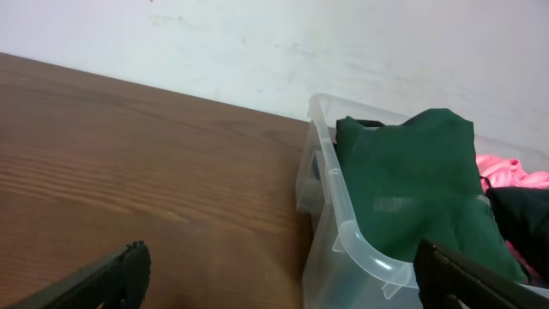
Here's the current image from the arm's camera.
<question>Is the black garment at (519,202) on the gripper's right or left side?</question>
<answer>Right</answer>
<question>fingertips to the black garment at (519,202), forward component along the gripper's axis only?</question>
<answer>14.7 cm</answer>
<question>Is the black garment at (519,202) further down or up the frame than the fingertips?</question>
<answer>Up</answer>
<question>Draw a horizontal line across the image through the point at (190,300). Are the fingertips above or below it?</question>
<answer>Above</answer>
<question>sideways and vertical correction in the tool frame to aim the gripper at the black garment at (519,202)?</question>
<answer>Right: 23.3 cm and down: 8.6 cm</answer>
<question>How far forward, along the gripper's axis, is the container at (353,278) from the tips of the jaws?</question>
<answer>5.8 cm</answer>
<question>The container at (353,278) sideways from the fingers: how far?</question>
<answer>Right: 5.1 cm</answer>
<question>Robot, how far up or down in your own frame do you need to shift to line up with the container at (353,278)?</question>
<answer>Down: 8.1 cm</answer>
